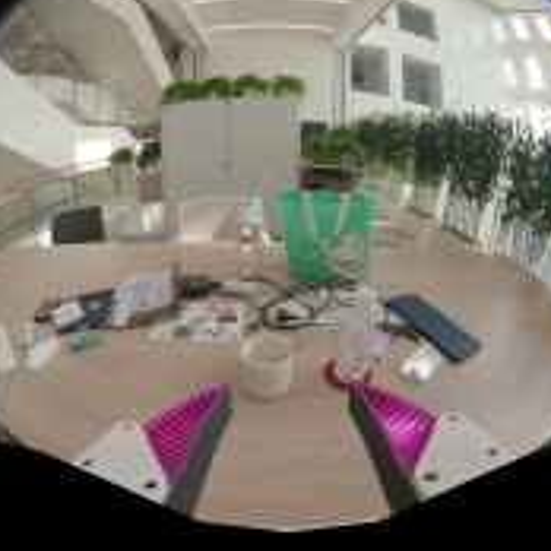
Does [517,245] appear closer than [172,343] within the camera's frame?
No

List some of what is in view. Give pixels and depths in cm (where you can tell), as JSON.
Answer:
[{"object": "green bag", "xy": [327, 235], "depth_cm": 73.9}, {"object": "small white cup", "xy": [267, 365]}, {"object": "clear glass", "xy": [359, 346]}, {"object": "dark notebook", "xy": [435, 327], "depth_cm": 57.1}, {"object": "big round wooden tabletop", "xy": [125, 403], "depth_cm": 38.4}]

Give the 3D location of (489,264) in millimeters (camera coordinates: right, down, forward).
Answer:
(980, -57, 990)

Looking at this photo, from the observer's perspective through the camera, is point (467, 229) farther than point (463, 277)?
Yes

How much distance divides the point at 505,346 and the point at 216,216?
1.15 metres

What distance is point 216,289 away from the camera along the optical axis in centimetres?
75.1

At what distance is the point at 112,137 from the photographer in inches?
155.74

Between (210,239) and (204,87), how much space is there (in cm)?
224.3

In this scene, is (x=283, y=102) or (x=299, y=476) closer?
(x=299, y=476)

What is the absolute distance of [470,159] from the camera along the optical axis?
2162 mm

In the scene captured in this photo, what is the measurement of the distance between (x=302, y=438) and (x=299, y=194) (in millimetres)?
590

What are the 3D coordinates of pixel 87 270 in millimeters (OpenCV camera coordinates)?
(-708, -21, 858)

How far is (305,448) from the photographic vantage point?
0.34 m

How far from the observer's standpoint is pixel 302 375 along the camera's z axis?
475mm

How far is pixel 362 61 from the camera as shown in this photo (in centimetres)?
546.9

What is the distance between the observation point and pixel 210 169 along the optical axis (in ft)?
9.04

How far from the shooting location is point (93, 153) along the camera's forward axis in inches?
137.60

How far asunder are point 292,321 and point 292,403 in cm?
22.0
